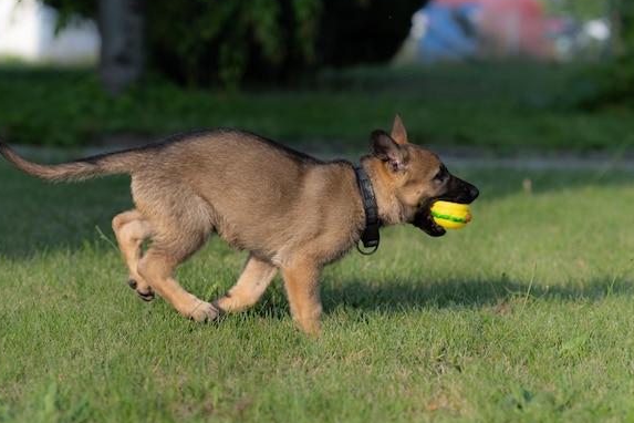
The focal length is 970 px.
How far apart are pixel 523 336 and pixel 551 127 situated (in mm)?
9665

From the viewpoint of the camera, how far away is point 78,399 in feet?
11.8

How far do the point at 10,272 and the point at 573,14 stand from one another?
4126 centimetres

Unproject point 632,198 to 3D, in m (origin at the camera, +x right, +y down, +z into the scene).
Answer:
(2.95, -0.12, 9.04)

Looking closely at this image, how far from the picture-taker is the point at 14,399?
12.0ft

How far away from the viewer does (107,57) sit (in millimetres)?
14070

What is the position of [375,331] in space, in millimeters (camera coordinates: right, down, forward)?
(278, 568, 4568)

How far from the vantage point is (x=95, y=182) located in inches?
372

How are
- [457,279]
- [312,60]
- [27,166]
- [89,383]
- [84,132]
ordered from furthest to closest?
[312,60] → [84,132] → [457,279] → [27,166] → [89,383]

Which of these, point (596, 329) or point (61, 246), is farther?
point (61, 246)

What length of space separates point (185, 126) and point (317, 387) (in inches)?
358

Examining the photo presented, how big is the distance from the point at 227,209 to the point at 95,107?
29.8 feet

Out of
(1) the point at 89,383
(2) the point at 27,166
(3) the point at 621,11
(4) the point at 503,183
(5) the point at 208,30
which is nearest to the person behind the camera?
(1) the point at 89,383

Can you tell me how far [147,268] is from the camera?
4698mm

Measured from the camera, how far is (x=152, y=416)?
11.4ft

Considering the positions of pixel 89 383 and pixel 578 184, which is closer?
pixel 89 383

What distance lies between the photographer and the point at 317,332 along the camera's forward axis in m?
4.62

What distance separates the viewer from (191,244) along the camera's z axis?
185 inches

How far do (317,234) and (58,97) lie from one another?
10.2 m

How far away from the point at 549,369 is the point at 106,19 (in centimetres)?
1100

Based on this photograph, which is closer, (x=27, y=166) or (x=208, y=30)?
(x=27, y=166)

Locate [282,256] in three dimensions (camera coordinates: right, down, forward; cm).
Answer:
(-17, 22, 480)

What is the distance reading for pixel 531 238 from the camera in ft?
23.5
